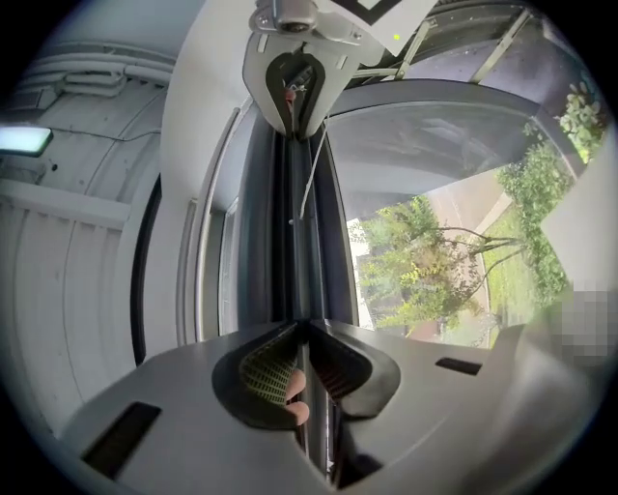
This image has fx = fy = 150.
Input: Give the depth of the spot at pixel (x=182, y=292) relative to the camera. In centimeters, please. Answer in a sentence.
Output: It's roughly 49.9 cm from the lens.
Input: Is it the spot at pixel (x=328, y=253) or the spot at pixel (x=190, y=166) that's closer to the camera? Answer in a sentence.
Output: It's the spot at pixel (x=328, y=253).
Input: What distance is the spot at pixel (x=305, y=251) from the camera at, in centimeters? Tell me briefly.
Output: Around 12.1 cm.
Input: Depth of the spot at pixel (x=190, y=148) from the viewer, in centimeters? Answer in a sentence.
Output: It's roughly 35.5 cm from the lens.
